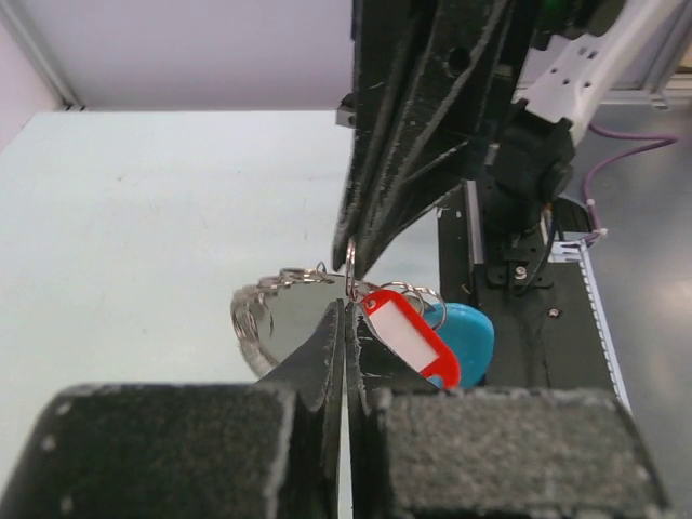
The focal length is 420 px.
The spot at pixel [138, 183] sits 615 millimetres from the camera.
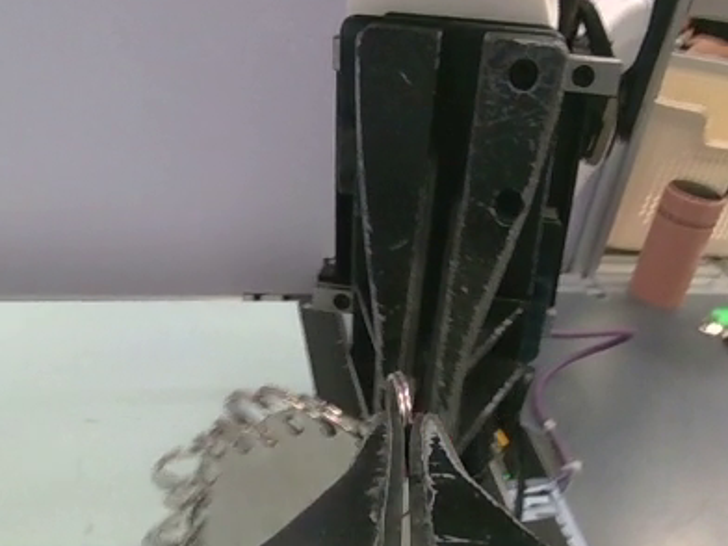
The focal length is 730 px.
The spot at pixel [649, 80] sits 552 millimetres from the camera.
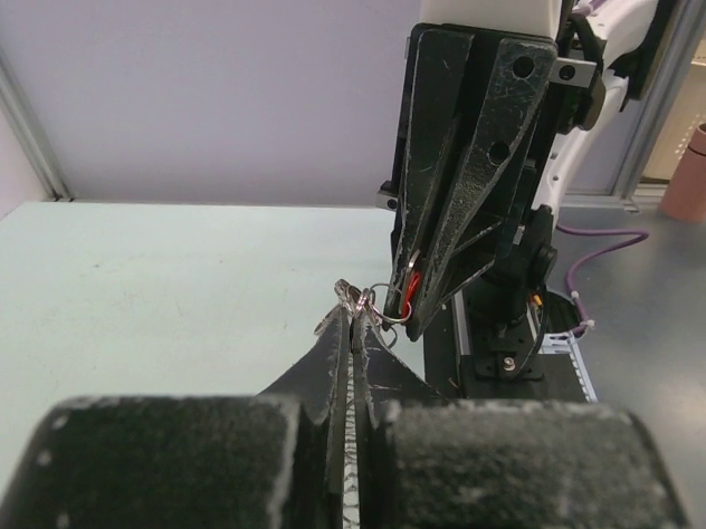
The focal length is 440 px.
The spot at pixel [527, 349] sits 468 millimetres from the camera.
